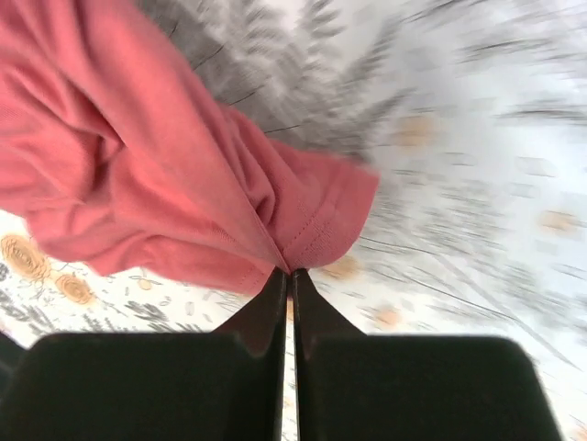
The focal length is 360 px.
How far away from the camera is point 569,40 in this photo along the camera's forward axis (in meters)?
0.13

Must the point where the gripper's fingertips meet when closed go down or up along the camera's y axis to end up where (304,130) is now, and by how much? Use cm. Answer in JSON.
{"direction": "up", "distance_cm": 6.3}

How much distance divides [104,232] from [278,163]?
87 mm

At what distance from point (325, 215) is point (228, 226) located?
36 millimetres

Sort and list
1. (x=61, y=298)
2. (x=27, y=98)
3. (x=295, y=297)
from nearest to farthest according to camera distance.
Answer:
(x=295, y=297), (x=27, y=98), (x=61, y=298)

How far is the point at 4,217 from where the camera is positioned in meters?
0.24

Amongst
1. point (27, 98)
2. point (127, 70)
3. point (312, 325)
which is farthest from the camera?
point (27, 98)

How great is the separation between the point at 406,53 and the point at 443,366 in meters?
0.14

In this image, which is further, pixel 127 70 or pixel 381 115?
pixel 381 115

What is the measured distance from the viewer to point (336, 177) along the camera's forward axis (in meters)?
0.15

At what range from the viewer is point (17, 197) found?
0.547 feet

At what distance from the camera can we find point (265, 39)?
0.15 m

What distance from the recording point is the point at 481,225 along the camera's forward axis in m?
0.17

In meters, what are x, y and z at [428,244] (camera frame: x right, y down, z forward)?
(0.068, 0.010, 0.182)

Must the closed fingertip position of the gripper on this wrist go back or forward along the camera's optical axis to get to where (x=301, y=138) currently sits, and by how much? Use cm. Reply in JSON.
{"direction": "forward", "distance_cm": 2.2}

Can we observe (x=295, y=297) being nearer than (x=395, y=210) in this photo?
Yes

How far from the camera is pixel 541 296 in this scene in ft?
0.59

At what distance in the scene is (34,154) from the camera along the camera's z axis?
0.502ft

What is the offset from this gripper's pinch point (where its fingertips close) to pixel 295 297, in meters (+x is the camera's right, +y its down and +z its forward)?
(0.002, 0.002, -0.043)

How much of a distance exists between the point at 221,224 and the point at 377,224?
0.09 meters

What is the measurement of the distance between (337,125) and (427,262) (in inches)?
3.33

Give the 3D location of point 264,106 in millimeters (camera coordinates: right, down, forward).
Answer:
(-14, -55, 168)

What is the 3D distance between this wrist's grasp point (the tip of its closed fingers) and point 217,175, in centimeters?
4.9

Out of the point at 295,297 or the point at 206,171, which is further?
the point at 206,171

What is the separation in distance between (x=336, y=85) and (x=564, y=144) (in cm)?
9.8

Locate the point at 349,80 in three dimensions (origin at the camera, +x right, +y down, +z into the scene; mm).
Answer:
(24, -62, 154)

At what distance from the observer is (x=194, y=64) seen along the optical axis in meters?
0.17
